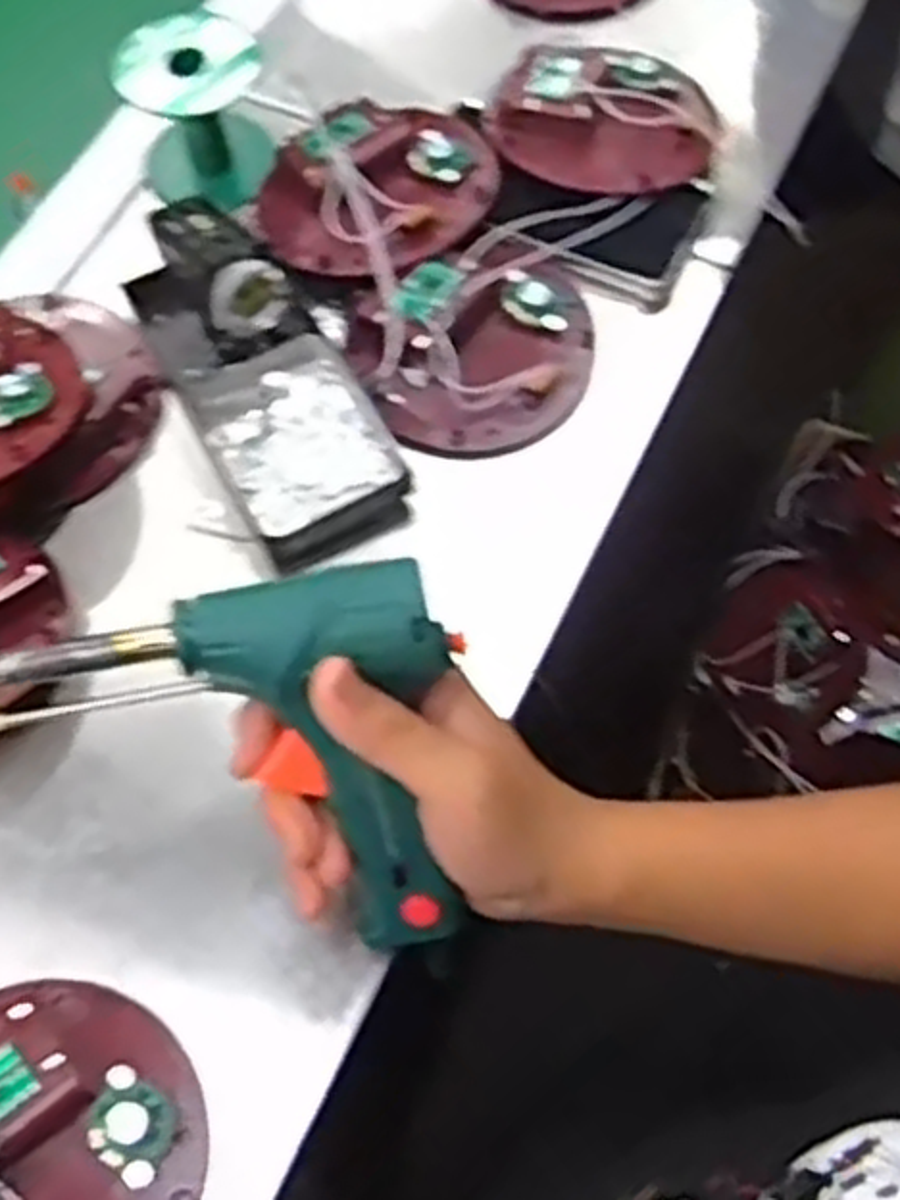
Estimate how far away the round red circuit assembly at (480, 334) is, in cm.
60.8
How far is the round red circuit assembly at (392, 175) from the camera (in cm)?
63.4
